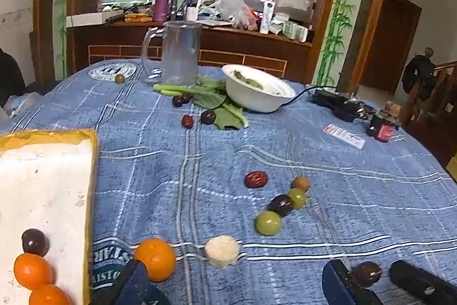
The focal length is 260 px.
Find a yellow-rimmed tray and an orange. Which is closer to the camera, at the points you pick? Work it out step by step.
Yellow-rimmed tray: at (33, 178), depth ≈ 26.0 cm
Orange: at (156, 255), depth ≈ 19.6 cm
Compare the depths: 19.6 < 26.0
Closer: orange
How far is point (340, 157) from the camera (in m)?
0.42
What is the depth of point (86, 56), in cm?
106.2
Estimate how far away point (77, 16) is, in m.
0.87
